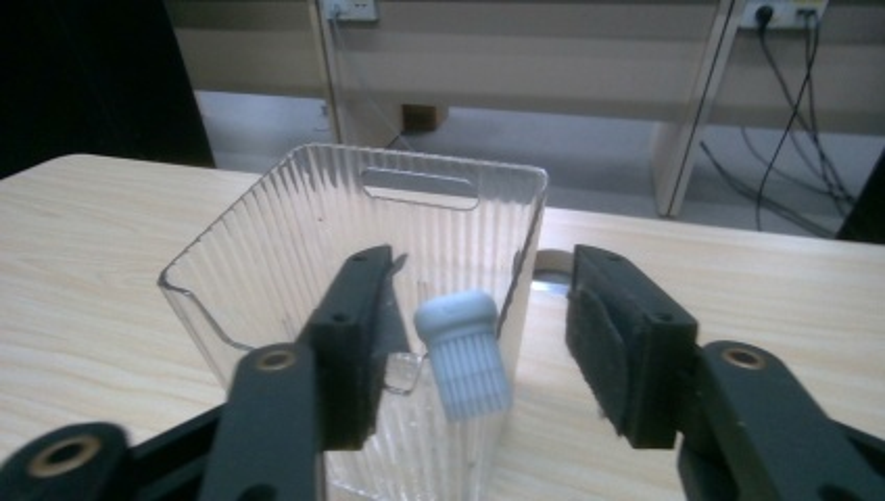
**Question:** Which one is deeper in the image, the container seen at column 345, row 199 or the small pale blue brush seen at column 456, row 318?
**Answer:** the container

**Question:** Quick question, how long is the small pale blue brush seen at column 456, row 318, in inches?
**Answer:** 0.6 inches

